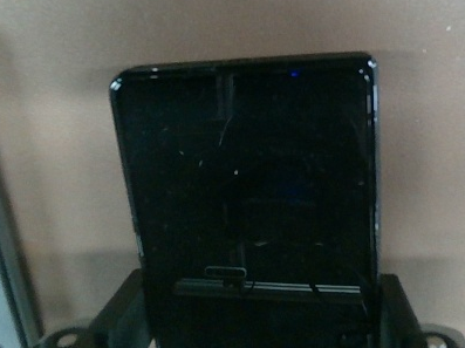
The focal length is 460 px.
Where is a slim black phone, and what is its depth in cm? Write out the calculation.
Position in the image: (251, 157)
Endpoints: (137, 236), (377, 227)
Apparent size = √((377 - 137)² + (236 - 227)²) = 240 px
Physical size ≈ 6.9 cm
Distance from the camera = focal length · physical size / apparent size = 460 · 6.9 / 240 = 13.2 cm
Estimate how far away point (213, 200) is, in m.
0.125
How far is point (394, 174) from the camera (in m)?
0.139
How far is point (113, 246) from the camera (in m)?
0.147
